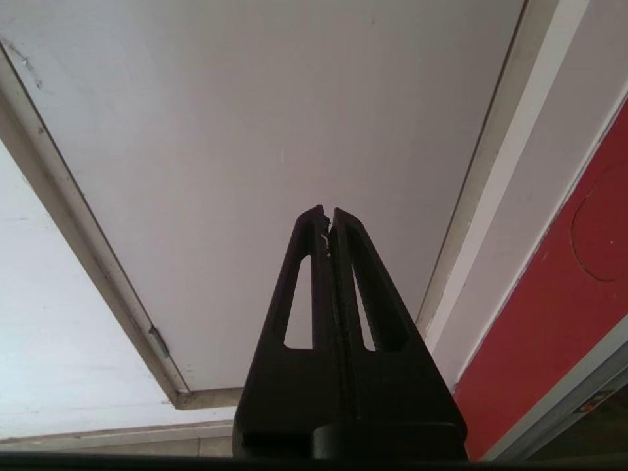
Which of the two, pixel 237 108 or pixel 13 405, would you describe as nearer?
pixel 237 108

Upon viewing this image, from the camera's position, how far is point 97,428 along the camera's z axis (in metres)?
1.05

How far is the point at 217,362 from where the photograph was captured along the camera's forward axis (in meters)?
0.91

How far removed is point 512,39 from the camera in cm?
45.7

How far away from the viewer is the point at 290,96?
0.47 meters

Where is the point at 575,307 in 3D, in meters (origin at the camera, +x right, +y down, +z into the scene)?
(0.344, 0.095, 0.577)

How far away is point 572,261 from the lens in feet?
1.90

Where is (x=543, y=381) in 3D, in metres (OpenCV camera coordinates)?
(0.347, 0.222, 0.659)

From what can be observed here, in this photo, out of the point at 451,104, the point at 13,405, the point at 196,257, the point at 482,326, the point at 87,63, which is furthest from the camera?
the point at 13,405

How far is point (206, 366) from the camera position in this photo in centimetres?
91.6

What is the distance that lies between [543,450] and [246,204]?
0.74 metres

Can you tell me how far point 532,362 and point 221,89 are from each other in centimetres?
61.6

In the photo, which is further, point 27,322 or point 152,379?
point 152,379

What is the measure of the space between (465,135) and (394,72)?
0.439ft

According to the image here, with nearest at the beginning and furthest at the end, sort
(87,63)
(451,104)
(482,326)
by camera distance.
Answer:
(87,63), (451,104), (482,326)

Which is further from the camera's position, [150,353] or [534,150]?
[150,353]

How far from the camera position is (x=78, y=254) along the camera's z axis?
0.58 m

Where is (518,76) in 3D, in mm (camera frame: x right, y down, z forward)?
(226, -176, 486)

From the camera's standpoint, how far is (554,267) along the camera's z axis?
24.26 inches

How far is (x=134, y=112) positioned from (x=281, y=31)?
0.18 m

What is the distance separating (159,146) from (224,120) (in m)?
0.09

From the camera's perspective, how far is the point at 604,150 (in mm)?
507

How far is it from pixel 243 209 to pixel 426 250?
1.009ft
